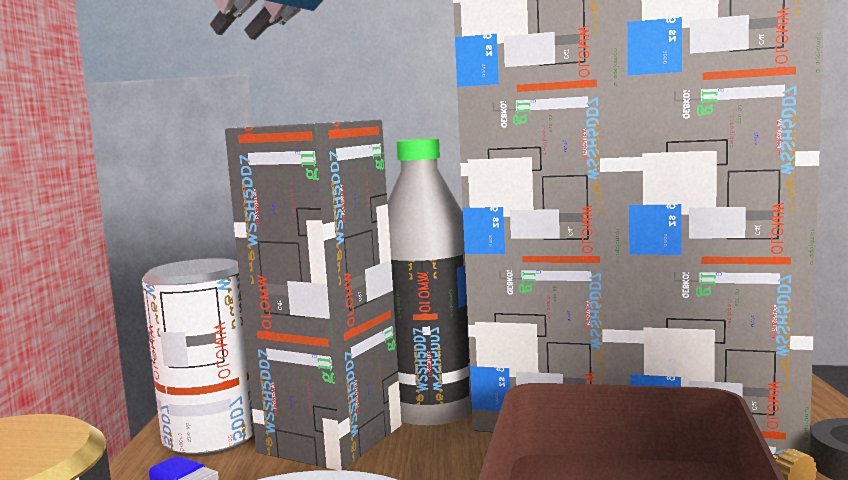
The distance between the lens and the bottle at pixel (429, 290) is 50.3 cm.
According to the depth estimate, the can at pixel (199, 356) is 47.5 cm from the camera.
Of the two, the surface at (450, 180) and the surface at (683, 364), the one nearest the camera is the surface at (683, 364).
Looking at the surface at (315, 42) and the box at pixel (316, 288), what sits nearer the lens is the box at pixel (316, 288).
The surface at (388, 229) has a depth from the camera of 49.7 cm.
